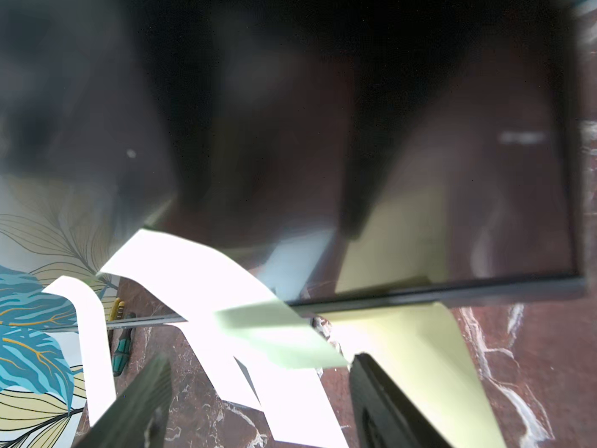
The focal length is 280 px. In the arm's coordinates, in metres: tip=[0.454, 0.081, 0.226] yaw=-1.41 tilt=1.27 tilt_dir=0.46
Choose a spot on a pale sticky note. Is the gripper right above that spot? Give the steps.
Pale sticky note: at (402, 345)
Going straight down, the gripper lands at: (453, 416)
Error right in the picture ≈ 0.033 m, ignoring height (the point only appears left of the landing spot because of the viewpoint)
Error up in the picture ≈ 0.010 m
Picture right, in the arm's axes = (cos(yaw), sin(yaw)) = (cos(-1.41), sin(-1.41)) = (0.160, -0.987)
Picture up, in the arm's axes = (-sin(yaw), cos(yaw)) = (0.987, 0.160)
Move = error right · picture right + error up · picture up = 0.033 · (0.160, -0.987) + 0.010 · (0.987, 0.160) = (0.015, -0.031) m
Target = tip + move = (0.454, 0.081) + (0.015, -0.031) = (0.469, 0.050) m
Length of the move = √(0.015² + (-0.031)²) = 0.034 m
Lined up (within 0.02 m)? 0.034 ≥ 0.02, so no
